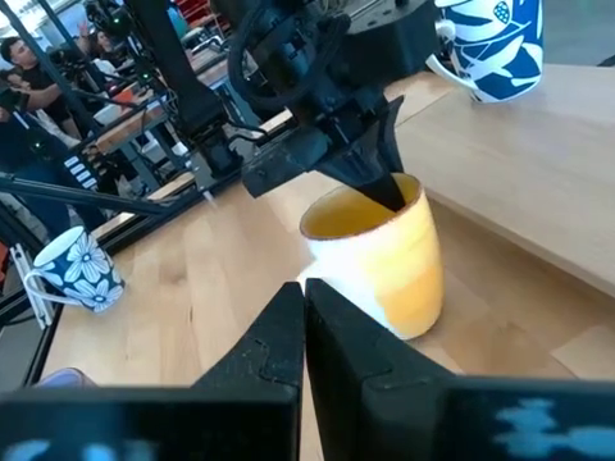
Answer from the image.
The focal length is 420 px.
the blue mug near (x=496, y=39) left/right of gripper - right
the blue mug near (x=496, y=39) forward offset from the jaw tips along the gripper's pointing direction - 324 mm
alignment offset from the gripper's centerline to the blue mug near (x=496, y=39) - 204 mm to the right and 87 mm up
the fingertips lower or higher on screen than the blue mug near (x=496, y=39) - lower
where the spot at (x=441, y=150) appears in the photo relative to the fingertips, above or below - above
